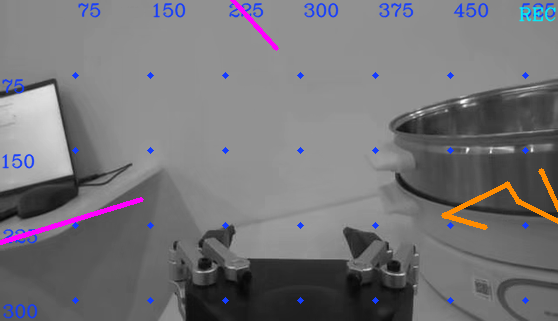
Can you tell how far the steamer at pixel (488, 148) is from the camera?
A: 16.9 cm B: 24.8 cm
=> B
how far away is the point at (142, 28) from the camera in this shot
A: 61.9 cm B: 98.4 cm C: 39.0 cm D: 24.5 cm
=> A
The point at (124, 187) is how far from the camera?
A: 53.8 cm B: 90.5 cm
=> A
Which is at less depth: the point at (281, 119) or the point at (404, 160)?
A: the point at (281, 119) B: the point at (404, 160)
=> B
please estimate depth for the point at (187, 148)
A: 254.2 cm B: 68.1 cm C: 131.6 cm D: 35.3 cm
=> B
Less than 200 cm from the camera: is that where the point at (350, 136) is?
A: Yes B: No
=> A
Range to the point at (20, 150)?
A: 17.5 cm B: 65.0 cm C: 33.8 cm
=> B
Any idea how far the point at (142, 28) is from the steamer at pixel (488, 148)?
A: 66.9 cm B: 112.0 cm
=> A
